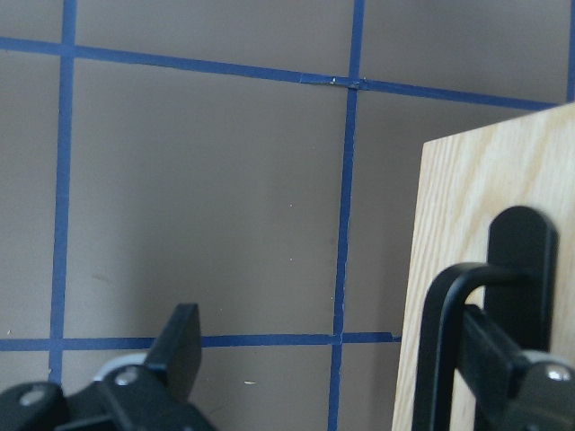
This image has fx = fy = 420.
**Hey, which is nearer the camera, point x=332, y=163 or point x=457, y=407?**
point x=457, y=407

**Hey, which is nearer the camera, point x=357, y=406 or point x=106, y=58?**
point x=106, y=58

**I'd like the distance from the camera to point x=276, y=188. I need it in inches.**
14.8 inches

**What's the range from the camera to point x=165, y=210 in inches?**
14.0 inches

**Please compute the straight-line distance between point x=354, y=59 and point x=165, y=210. I need it in inches.**
8.6 inches

